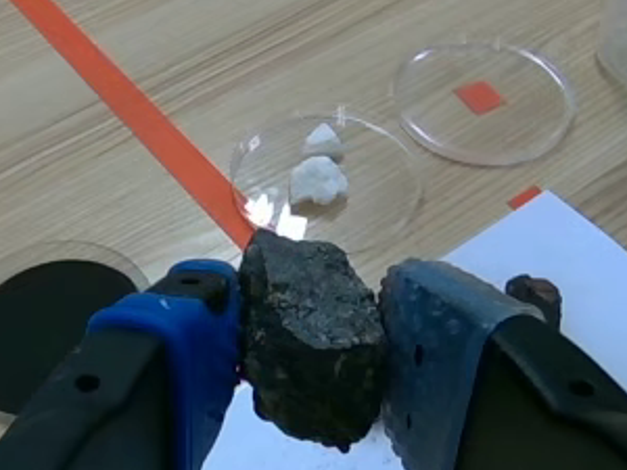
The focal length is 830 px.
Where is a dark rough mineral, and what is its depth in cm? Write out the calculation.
Location: (312, 337)
Edges: (243, 340), (385, 340)
Apparent size = 385 - 243 = 142 px
Actual size ≈ 2.5 cm
Depth = focal length · actual size / apparent size = 830 · 2.5 / 142 = 14.6 cm
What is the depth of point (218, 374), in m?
0.138
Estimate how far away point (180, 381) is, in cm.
11.9
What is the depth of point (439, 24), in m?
0.464
